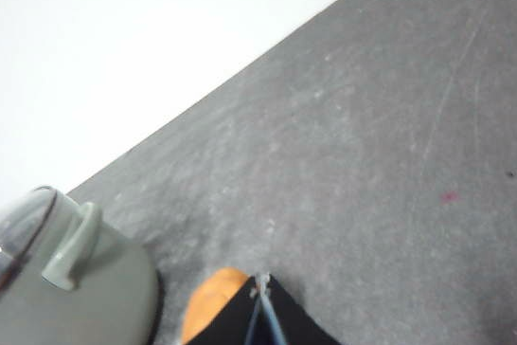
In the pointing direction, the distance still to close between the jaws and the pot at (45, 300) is 0.145 m.
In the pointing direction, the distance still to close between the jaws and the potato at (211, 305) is 0.096 m.
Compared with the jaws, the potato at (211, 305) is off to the left.
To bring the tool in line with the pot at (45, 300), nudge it left.
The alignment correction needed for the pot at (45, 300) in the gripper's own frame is 0.153 m to the left and 0.102 m down.
